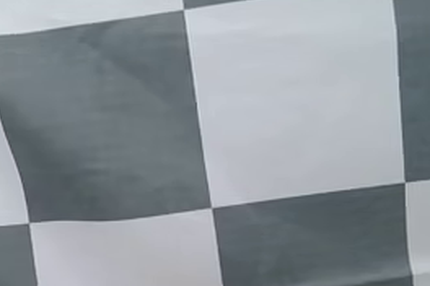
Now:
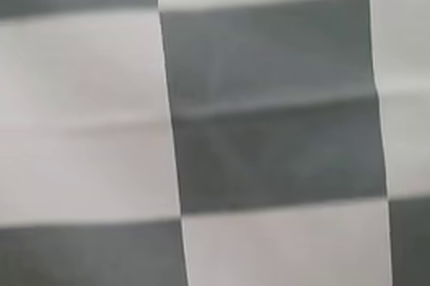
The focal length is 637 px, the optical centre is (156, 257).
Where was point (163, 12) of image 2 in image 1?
[216, 208]
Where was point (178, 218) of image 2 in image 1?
out of view
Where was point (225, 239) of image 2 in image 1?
out of view
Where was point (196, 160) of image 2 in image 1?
out of view
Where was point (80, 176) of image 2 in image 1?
out of view
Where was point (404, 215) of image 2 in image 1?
out of view
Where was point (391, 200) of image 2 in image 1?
out of view
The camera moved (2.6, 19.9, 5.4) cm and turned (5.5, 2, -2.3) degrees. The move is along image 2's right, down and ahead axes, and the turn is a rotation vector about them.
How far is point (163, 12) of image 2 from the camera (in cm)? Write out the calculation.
Same point in image 1: (216, 208)
Lens distortion: small
Without the rotation = (216, 208) rotated by (-5.5, -2, 2.3) degrees = (194, 271)
Parallax in y = 271 − 12 = 259 px
Pixels from centre = 271 − 257 = 14 px
Depth = (focal length × move down − pixels from centre × move ahead) / parallax = (637 × 19.9 − 14 × 5.4) / 259 = (12676.3 − 75.6) / 259 = 12600.7 / 259 = 48.7 cm
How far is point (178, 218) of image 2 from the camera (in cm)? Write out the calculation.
Same point in image 1: out of view, so can't triangulate
Estimated depth ≈ 49.8 cm
